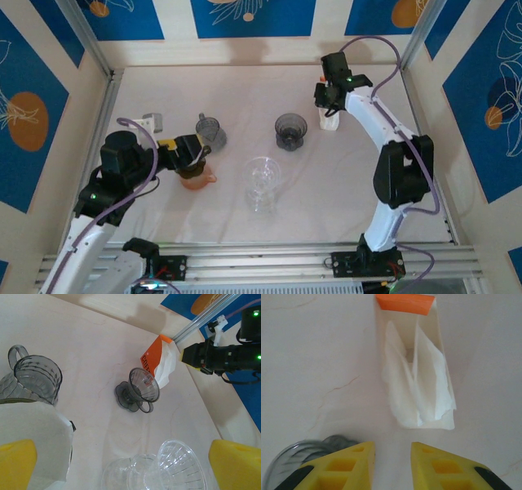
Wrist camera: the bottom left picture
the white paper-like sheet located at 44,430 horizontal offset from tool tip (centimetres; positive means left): 8.6
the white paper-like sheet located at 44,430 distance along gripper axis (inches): 3.2
